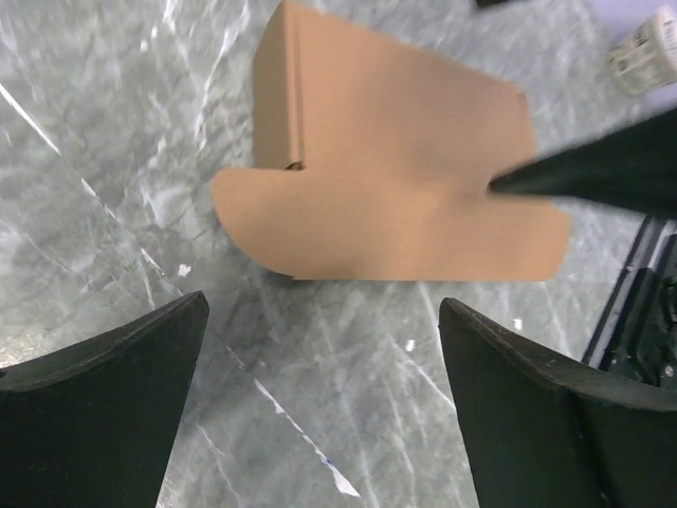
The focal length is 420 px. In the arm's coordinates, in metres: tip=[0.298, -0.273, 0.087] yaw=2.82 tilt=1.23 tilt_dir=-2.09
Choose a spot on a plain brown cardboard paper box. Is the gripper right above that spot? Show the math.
Plain brown cardboard paper box: pixel (398, 132)
Spot straight below the gripper: (253, 328)
Gap right in the image ~ 0.053 m
Gap up in the image ~ 0.101 m
Image right, in the arm's axes = (cos(yaw), sin(yaw)) = (cos(2.82), sin(2.82)) = (-0.949, 0.316)
Image up, in the arm's axes = (-sin(yaw), cos(yaw)) = (-0.316, -0.949)
Move = gap right * image right + gap up * image up = 0.053 * (-0.949, 0.316) + 0.101 * (-0.316, -0.949) = (-0.082, -0.079) m
Goal = tip + move = (0.298, -0.273) + (-0.082, -0.079) = (0.216, -0.352) m
Distance to move = sqrt((-0.082)**2 + (-0.079)**2) = 0.114 m
Lined up (within 0.02 m)? 0.114 >= 0.02, so no
